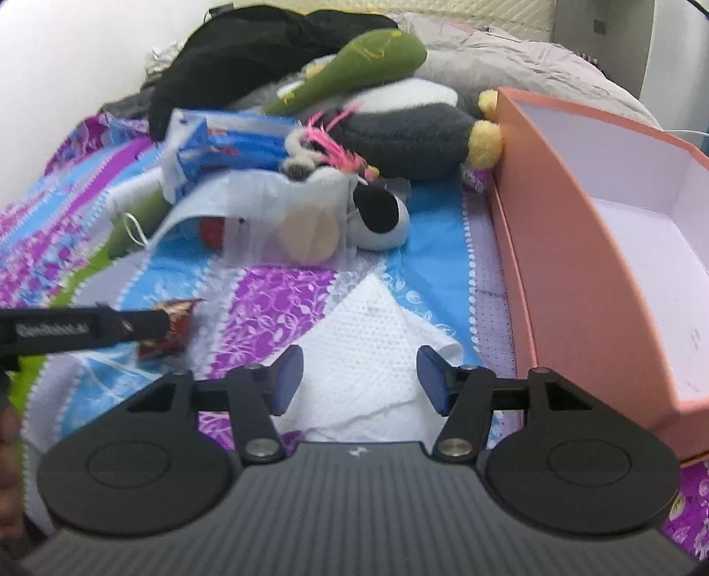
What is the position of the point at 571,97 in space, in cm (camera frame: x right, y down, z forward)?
(43.0, -35.7, 49.6)

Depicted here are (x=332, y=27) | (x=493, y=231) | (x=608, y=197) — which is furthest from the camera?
(x=332, y=27)

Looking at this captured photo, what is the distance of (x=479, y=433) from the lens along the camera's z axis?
6.0cm

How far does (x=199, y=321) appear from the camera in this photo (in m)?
0.233

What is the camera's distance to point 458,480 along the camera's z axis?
0.153ft

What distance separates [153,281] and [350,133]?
0.802 ft

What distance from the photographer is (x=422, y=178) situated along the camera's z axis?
0.315 meters

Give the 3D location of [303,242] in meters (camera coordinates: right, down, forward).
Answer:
(-0.046, -0.025, 0.263)

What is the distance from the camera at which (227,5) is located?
4.476 feet

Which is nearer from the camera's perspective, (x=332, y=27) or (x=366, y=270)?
(x=366, y=270)

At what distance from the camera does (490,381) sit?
83mm

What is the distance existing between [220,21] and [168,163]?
52.6cm

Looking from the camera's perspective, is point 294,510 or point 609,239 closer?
point 294,510

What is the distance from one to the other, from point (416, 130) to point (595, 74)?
3.595ft

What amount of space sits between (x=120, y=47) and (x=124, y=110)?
99.1 centimetres

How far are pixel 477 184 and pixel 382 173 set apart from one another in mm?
116

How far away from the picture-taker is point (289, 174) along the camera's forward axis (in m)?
0.283

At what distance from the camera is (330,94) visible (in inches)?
12.78

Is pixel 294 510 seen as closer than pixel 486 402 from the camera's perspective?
Yes

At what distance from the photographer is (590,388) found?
4.04 inches

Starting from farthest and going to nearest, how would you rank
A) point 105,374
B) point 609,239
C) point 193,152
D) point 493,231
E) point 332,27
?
point 332,27 > point 493,231 > point 193,152 > point 105,374 > point 609,239

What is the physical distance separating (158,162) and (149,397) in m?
0.494

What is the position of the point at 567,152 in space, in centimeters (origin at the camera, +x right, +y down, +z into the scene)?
(24.2, -14.0, 30.9)
